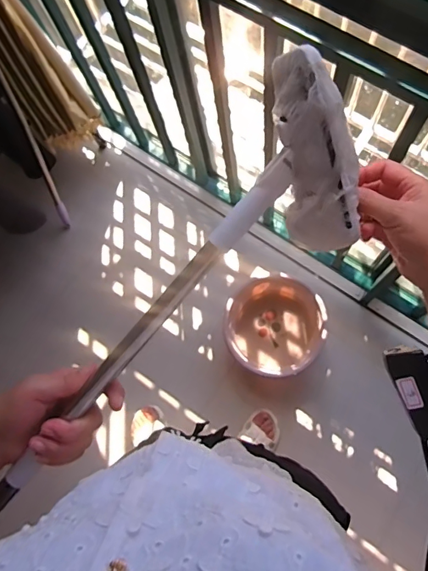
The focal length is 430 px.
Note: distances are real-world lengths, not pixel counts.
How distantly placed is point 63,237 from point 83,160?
27.0cm

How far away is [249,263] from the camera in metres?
1.415

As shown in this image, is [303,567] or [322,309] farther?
[322,309]

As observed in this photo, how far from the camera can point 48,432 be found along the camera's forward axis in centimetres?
41.1

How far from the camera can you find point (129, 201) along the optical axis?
1525mm

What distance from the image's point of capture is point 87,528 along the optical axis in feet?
0.883

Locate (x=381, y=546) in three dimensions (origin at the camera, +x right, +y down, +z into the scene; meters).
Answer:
(0.452, 0.684, 1.200)

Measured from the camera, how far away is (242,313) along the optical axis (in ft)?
4.490

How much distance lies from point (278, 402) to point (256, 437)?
0.142 metres

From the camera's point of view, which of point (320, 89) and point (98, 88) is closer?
point (320, 89)

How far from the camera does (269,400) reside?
1.356 m

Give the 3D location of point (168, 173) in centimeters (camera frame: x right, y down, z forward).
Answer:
(-18.9, -49.4, 184.7)

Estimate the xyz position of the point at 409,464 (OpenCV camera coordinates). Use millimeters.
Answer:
(538, 481, 1194)

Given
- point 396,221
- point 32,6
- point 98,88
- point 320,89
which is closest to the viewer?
point 320,89

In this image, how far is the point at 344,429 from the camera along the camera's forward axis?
50.71 inches

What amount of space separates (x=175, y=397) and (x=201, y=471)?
105.4cm

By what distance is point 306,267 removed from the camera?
1.368 metres

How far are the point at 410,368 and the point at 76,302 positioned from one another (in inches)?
54.02

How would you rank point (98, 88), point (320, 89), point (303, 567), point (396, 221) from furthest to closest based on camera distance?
point (98, 88)
point (396, 221)
point (320, 89)
point (303, 567)

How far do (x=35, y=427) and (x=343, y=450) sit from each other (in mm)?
1072

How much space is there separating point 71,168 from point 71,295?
0.433 meters

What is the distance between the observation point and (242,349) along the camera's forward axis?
1.354m
